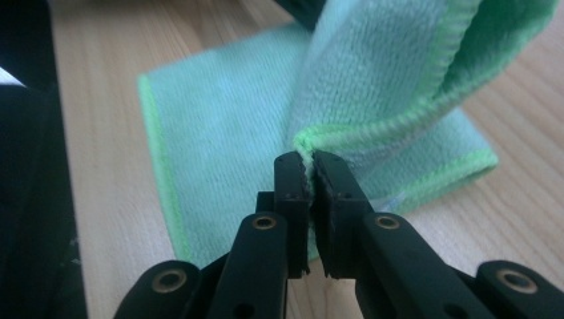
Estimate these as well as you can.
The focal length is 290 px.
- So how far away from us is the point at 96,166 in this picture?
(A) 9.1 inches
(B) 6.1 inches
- (B) 6.1 inches
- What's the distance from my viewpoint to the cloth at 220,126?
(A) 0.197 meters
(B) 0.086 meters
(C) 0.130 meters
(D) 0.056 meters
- (C) 0.130 meters
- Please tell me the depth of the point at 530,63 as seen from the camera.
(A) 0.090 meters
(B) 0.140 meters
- (B) 0.140 meters
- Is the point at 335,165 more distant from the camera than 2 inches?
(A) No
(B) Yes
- (B) Yes
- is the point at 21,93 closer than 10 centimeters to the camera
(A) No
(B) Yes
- (A) No
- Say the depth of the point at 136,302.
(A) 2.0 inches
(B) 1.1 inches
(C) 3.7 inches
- (A) 2.0 inches
